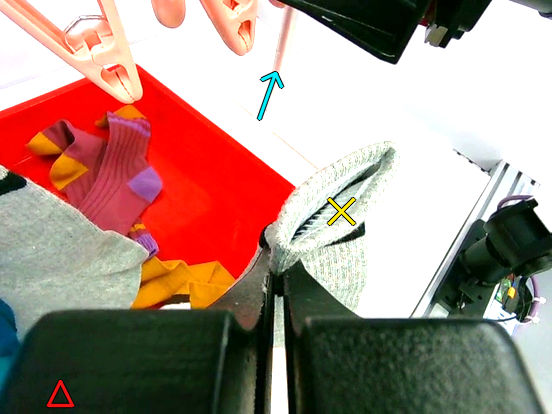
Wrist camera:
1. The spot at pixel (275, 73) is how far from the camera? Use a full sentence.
The scene depth at the spot at pixel (275, 73) is 53.2 cm.
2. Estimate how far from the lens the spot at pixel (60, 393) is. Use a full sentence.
The spot at pixel (60, 393) lies at roughly 3.0 cm from the camera.
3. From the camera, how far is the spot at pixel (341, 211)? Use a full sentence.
The distance from the camera to the spot at pixel (341, 211) comes out to 12.6 cm.
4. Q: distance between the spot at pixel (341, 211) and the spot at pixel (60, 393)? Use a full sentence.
A string stretched from the spot at pixel (341, 211) to the spot at pixel (60, 393) would measure 10.6 cm.
